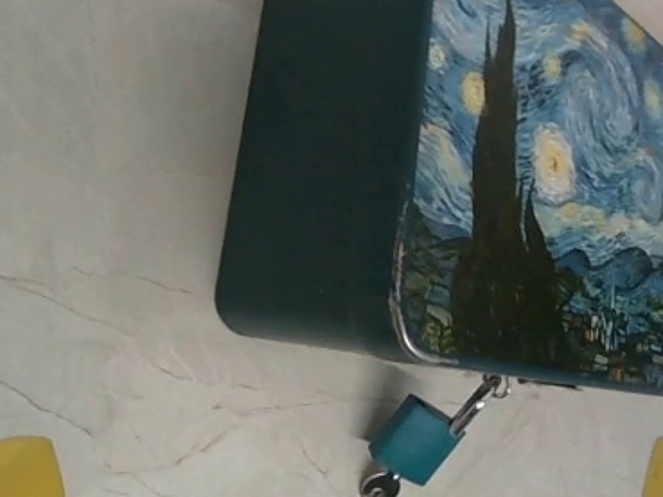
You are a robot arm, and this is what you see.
depth from camera for the key @ (381,496)
Answer: 25.2 cm
Let me know the depth of the spot at (99,386).
Answer: 18.7 cm
is the padlock @ (415,435) closer than 11 cm to the camera
Return a boolean.
Answer: false
What's the distance from my viewpoint to the spot at (410,444)?
Answer: 24.1 cm
How far do you reckon the padlock @ (415,435) is from the key @ (381,496)?
Answer: 2.9 cm
